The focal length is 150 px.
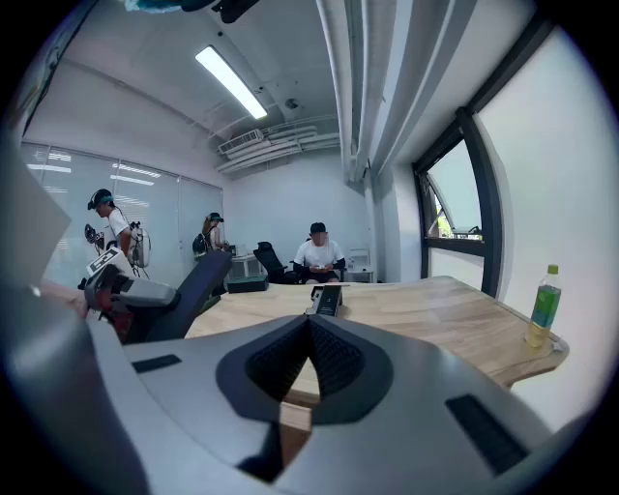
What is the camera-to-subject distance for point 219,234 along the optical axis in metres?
2.265

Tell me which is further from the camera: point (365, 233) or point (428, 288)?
point (365, 233)

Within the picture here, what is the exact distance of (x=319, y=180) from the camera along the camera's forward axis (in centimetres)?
266.2

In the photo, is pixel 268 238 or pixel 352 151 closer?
pixel 352 151

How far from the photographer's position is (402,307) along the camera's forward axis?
1.575 feet

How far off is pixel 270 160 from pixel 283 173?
485 mm

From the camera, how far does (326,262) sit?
67.29 inches

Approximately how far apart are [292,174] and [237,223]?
5.410 feet

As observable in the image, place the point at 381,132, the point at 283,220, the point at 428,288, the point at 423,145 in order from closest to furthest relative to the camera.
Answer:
the point at 428,288
the point at 423,145
the point at 381,132
the point at 283,220

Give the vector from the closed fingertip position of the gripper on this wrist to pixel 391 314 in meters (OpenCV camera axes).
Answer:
(0.300, 0.195, 0.349)

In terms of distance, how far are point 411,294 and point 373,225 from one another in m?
1.657

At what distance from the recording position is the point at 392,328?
38.1 centimetres

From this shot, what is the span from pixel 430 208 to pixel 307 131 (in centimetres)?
229.4

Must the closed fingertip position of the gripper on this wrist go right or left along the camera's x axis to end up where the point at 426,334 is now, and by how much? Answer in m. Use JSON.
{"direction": "right", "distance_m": 0.336}

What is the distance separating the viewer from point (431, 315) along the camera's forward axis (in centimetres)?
38.5

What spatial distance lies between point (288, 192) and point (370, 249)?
1879 mm

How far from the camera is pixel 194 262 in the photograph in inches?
92.30

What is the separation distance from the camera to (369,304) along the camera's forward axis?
0.561 metres

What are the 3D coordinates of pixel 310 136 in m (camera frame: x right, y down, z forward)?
(0.033, -1.872, 2.192)

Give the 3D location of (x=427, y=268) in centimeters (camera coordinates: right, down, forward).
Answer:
(130.5, 25.4, 135.9)

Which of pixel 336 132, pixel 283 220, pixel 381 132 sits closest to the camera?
pixel 381 132

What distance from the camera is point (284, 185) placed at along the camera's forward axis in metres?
2.829

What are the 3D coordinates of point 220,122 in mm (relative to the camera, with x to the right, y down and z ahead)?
(-1651, -2288, 1991)

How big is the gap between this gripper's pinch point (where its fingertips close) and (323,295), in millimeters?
451

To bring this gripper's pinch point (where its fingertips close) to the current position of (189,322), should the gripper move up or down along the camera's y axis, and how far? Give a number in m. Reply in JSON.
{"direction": "down", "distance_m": 0.034}

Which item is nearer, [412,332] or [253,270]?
[412,332]

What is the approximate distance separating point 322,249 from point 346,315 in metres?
1.218
